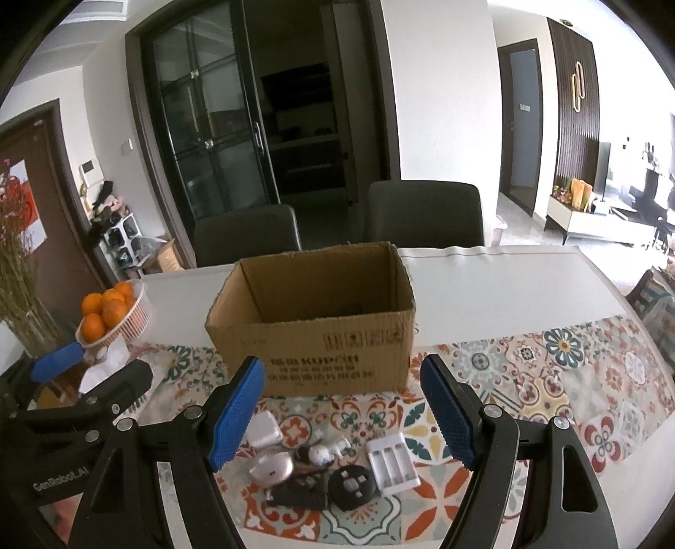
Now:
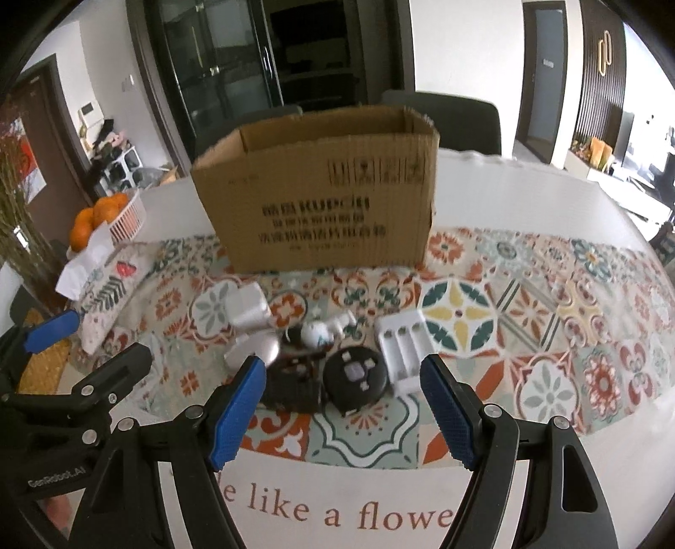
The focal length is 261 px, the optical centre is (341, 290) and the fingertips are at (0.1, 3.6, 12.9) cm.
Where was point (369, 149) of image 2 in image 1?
[357, 325]
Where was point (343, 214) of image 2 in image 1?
[337, 366]
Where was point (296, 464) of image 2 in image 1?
[311, 543]
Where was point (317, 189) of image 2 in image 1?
[316, 351]
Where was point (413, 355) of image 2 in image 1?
[396, 468]
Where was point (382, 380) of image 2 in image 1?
[371, 488]
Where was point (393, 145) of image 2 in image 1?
[377, 321]
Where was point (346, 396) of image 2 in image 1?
[346, 502]
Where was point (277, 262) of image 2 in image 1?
[284, 391]
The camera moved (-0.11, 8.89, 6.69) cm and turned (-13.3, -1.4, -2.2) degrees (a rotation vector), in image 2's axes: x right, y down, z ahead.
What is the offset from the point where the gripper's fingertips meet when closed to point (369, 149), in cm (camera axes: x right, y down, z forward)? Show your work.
Match in image 1: (357, 325)
Lens distortion: too large to triangulate
Depth ~ 18.5 cm
Right of the camera ~ 2.2 cm
Down from the camera ~ -11.2 cm
From the fingertips = (right, down, depth) - fingertips = (2.2, -11.2, 18.5) - (0.1, 3.6, 12.9) = (2.1, -14.8, 5.6) cm
If I closed now, would that point be between the fingertips? no
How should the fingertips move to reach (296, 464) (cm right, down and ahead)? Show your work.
Match in image 1: (311, 543)
Lens distortion: too large to triangulate
Depth ~ 17.9 cm
Right of the camera ~ -3.8 cm
Down from the camera ~ 14.4 cm
From the fingertips = (right, down, depth) - fingertips = (-3.8, 14.4, 17.9) - (0.1, 3.6, 12.9) = (-3.9, 10.8, 5.0) cm
If I closed now, would that point be between the fingertips? no
